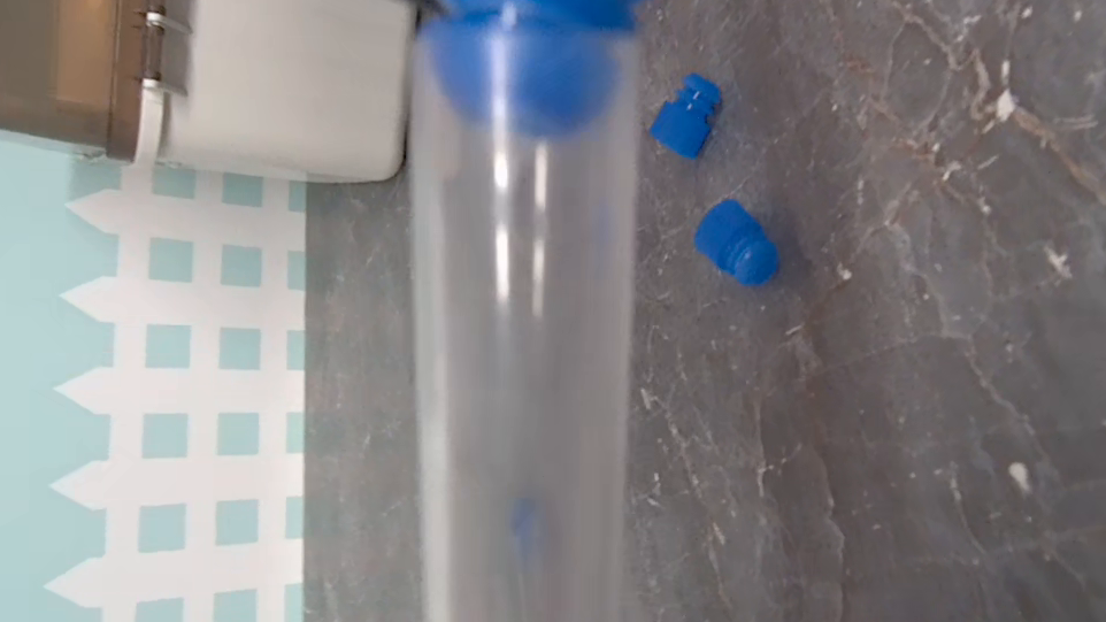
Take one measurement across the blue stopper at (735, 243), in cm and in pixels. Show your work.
Actual size ≈ 2.3 cm
Edge pixels: (706, 214), (769, 277)
Size in pixels = √((769 - 706)² + (277 - 214)²) = 89 px
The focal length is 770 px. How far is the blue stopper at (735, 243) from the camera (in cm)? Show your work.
Distance = focal length · actual size / size in pixels = 770 · 2.3 / 89 = 19.9 cm
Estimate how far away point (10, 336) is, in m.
0.515
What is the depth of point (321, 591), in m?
0.507
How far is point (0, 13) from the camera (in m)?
0.322
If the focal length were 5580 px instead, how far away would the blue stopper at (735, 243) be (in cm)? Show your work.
Distance = focal length · actual size / size in pixels = 5580 · 2.3 / 89 = 144.2 cm
